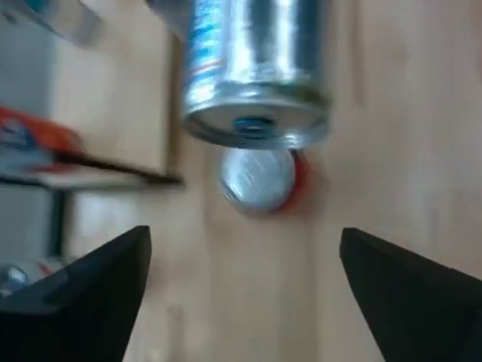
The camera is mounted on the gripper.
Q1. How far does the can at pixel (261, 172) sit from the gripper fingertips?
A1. 116 mm

